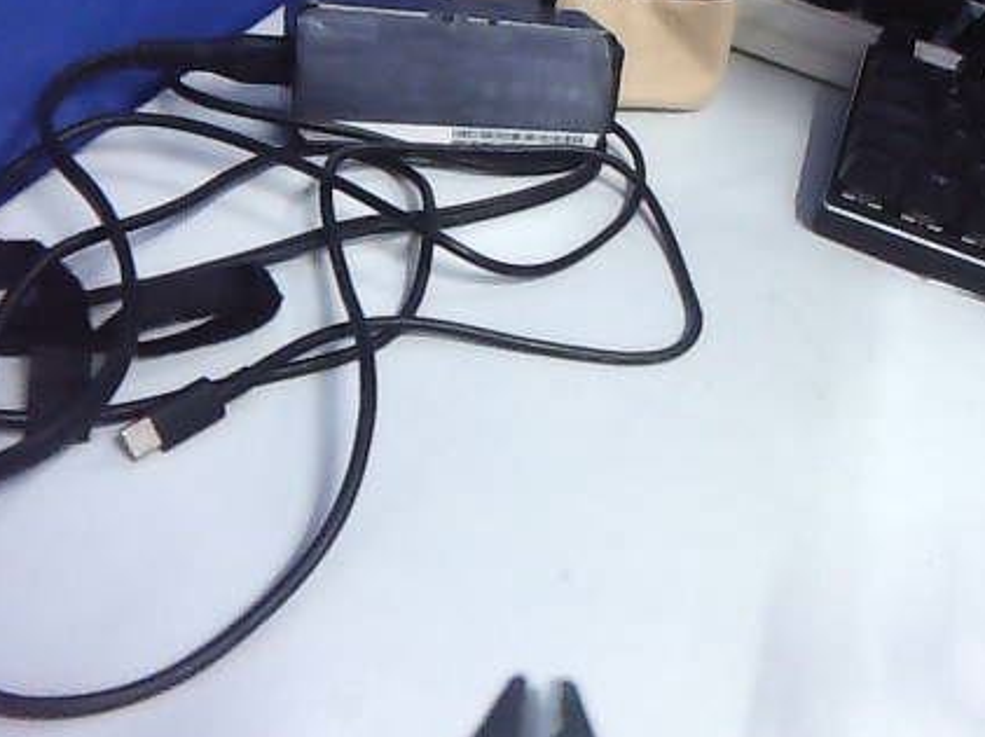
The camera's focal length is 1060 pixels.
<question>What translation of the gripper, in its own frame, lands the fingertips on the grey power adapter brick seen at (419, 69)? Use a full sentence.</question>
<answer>In the tool frame, the offset from the fingertips to the grey power adapter brick seen at (419, 69) is 0.068 m left, 0.033 m down and 0.278 m forward.</answer>
